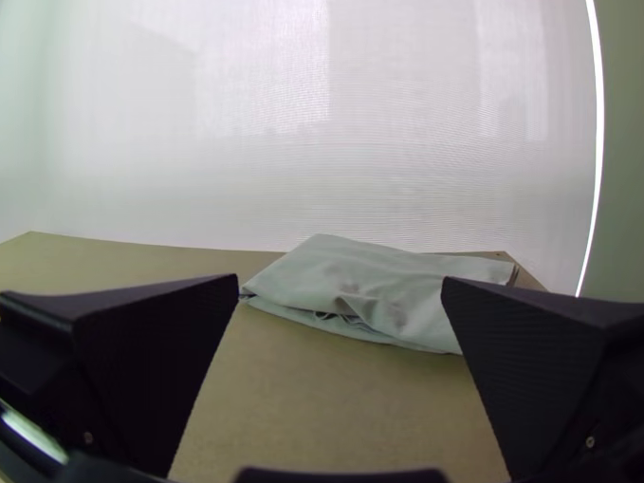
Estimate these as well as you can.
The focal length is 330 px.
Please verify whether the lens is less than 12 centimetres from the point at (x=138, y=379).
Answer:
Yes
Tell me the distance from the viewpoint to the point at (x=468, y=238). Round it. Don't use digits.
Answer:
Fifty-eight centimetres
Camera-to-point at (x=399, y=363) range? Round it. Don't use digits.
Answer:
Twenty-nine centimetres
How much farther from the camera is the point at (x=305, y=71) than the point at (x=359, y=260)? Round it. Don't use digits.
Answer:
Nine centimetres
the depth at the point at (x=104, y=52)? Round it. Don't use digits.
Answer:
Fifty-three centimetres
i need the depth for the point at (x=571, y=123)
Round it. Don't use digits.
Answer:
Forty-nine centimetres
